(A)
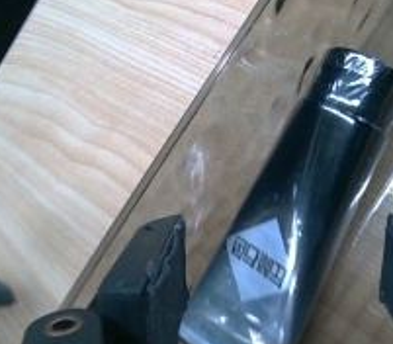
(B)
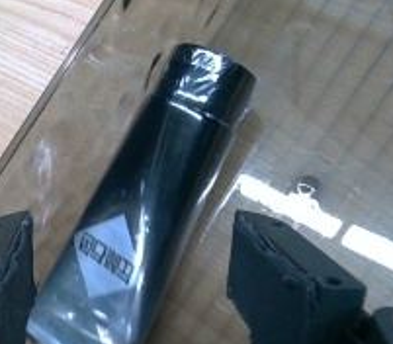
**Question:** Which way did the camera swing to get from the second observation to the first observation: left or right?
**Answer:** Left.

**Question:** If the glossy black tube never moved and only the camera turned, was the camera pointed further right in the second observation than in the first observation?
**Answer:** Yes.

